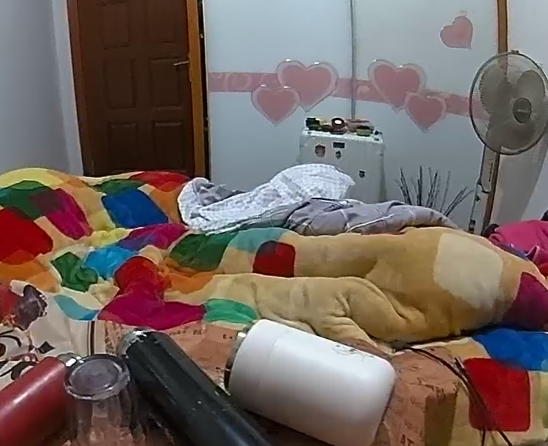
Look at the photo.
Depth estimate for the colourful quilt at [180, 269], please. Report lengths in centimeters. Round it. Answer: 84 cm
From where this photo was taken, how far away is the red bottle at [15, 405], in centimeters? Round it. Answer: 30 cm
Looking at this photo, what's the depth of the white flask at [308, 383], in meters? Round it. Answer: 0.34 m
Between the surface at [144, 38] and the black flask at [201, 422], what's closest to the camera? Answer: the black flask at [201, 422]
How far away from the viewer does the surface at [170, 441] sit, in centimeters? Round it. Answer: 32 cm
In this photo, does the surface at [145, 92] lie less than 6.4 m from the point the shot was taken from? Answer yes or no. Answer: yes
